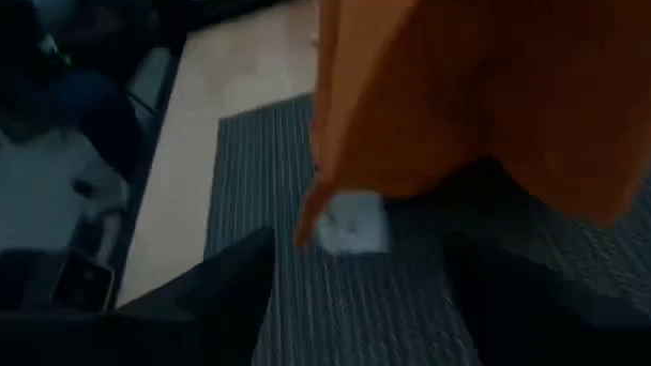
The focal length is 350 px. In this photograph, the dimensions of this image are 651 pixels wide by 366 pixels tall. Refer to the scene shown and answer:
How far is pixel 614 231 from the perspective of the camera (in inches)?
8.29

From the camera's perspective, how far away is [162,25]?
0.569m

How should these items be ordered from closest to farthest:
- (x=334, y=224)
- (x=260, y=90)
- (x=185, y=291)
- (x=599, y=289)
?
1. (x=185, y=291)
2. (x=599, y=289)
3. (x=334, y=224)
4. (x=260, y=90)

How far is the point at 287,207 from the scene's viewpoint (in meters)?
0.287

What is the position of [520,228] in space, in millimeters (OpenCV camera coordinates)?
(127, 30, 225)

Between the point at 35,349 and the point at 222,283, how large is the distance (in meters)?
0.035

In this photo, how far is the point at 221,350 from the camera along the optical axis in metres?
0.066

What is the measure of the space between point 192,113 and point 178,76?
0.107 meters

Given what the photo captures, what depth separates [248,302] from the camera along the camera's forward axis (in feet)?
0.265

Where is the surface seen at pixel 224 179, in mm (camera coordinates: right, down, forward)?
(-96, -4, 329)

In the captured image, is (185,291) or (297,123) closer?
(185,291)

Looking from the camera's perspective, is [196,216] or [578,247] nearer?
[578,247]

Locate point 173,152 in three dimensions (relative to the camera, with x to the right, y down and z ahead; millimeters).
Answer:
(-166, -33, 378)

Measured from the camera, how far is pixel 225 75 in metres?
0.454

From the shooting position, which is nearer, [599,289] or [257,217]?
[599,289]

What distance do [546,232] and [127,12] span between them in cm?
64.0

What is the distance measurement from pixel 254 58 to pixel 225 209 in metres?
0.247

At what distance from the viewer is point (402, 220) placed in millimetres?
252

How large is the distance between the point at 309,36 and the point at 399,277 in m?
0.352

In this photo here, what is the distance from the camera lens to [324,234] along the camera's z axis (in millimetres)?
261

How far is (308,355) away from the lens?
0.691 ft

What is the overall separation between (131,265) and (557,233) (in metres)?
0.322

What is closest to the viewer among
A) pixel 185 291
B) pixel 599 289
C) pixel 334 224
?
pixel 185 291
